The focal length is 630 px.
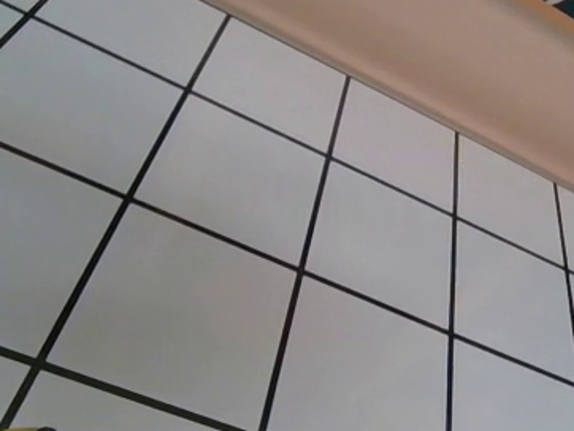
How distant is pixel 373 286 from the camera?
1.202 ft

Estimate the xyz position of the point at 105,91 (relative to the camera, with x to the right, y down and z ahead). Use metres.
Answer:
(-0.105, -0.072, 0.381)

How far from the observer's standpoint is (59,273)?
29.9cm

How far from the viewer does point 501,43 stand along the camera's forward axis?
0.476 m

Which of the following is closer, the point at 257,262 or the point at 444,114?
the point at 257,262

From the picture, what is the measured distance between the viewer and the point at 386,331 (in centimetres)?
34.9

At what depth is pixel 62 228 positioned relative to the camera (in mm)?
314

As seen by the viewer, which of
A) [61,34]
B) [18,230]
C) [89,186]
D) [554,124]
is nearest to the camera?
[18,230]

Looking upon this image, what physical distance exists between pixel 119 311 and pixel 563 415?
0.263 meters

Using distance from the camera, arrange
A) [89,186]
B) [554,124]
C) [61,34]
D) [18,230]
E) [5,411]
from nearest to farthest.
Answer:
[5,411]
[18,230]
[89,186]
[61,34]
[554,124]

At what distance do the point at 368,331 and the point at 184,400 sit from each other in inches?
4.34

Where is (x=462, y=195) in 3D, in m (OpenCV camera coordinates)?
(0.129, -0.015, 0.452)

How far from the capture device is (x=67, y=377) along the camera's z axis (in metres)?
0.271

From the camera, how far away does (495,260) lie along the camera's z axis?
423 millimetres

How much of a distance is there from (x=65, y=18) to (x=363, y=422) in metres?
0.300

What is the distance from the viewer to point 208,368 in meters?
0.297

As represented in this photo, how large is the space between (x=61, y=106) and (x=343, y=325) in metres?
0.196

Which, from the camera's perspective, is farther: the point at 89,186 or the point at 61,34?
the point at 61,34

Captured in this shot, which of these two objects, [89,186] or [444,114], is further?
[444,114]

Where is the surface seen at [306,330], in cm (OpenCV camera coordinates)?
(1.1, 6.1, 33.0)

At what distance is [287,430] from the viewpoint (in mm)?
292

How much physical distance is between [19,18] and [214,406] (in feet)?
0.849

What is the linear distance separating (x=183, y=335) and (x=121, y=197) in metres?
0.084
